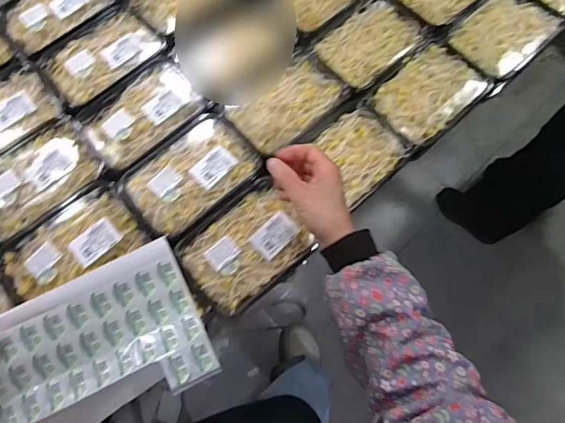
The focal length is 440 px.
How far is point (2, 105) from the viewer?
1.972 ft

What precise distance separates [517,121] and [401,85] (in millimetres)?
1353

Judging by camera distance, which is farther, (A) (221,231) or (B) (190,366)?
(A) (221,231)

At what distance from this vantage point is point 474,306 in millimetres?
1661

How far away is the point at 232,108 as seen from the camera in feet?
2.146

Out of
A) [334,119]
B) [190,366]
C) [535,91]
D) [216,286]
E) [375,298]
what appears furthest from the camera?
[535,91]

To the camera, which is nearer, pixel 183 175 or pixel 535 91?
pixel 183 175

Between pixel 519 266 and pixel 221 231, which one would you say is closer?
pixel 221 231

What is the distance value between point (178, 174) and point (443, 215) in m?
1.287

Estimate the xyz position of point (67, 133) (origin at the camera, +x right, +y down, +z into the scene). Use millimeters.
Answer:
(-313, -113, 601)

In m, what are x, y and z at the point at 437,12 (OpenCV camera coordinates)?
(0.256, -0.337, 0.760)

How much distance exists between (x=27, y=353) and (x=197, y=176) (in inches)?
12.33

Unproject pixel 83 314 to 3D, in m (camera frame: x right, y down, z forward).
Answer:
(-0.173, 0.089, 0.368)

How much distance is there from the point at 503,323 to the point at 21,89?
1.659m

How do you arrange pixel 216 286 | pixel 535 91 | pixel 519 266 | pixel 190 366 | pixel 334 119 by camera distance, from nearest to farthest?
pixel 190 366 < pixel 216 286 < pixel 334 119 < pixel 519 266 < pixel 535 91

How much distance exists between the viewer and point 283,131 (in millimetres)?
650

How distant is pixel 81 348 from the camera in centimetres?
36.7

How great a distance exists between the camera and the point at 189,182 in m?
0.596

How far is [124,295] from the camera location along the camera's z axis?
381 millimetres

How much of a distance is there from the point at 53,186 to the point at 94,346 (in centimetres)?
29.8

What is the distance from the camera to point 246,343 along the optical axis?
57.17 inches

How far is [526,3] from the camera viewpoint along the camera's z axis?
0.779 meters

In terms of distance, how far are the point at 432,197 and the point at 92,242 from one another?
137.2 centimetres
